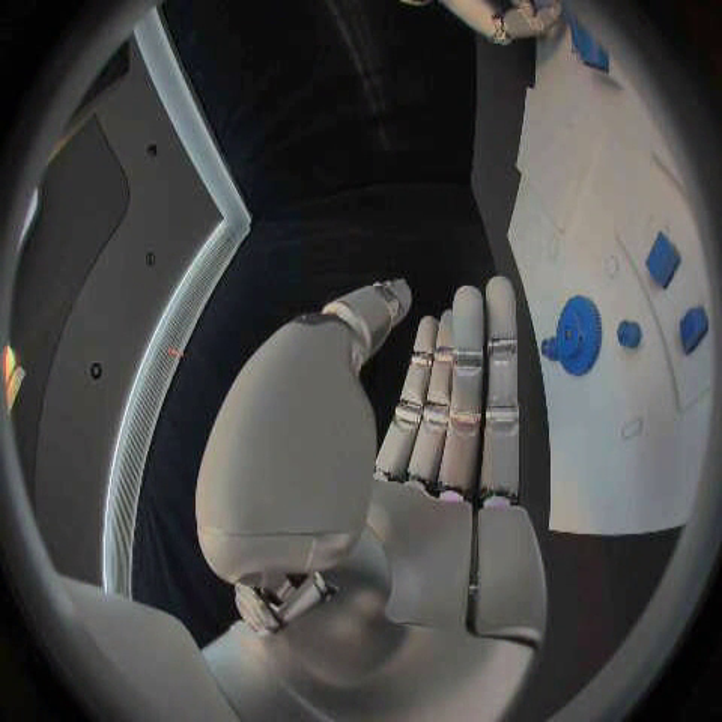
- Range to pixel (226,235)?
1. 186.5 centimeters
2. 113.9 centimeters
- 2.
